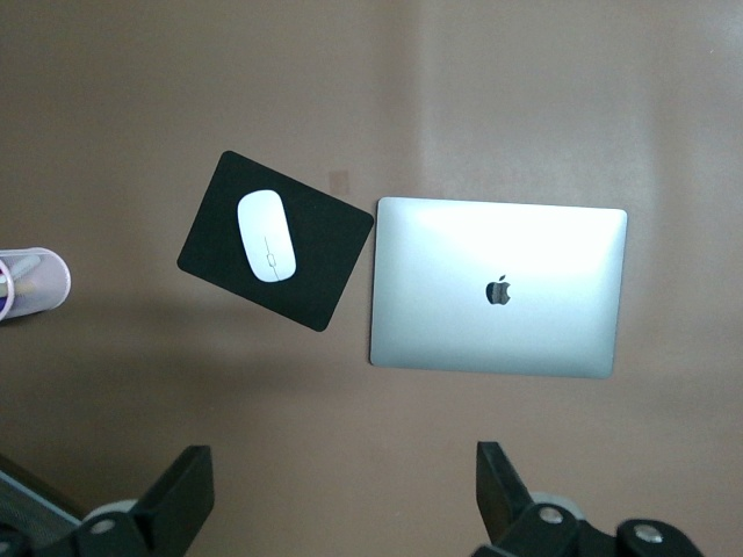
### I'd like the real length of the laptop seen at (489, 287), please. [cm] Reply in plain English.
In the real world, the longest dimension of the laptop seen at (489, 287) is about 30.2 cm.

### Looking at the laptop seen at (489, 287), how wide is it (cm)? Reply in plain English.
Side to side, the width of the laptop seen at (489, 287) is about 21.0 cm.

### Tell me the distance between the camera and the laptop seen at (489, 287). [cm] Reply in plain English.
From the viewpoint of this photo, the laptop seen at (489, 287) is 55.4 cm away.

